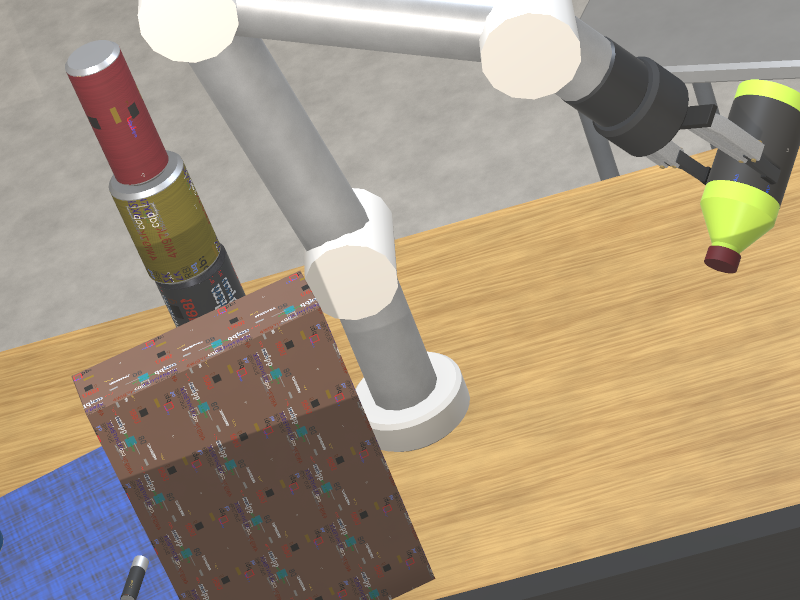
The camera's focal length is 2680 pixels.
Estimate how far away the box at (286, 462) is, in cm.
220.5
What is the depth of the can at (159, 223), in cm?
250.8
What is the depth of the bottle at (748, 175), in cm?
236.6
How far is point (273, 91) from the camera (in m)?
2.260
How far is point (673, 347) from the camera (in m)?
2.464
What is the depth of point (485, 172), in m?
4.351
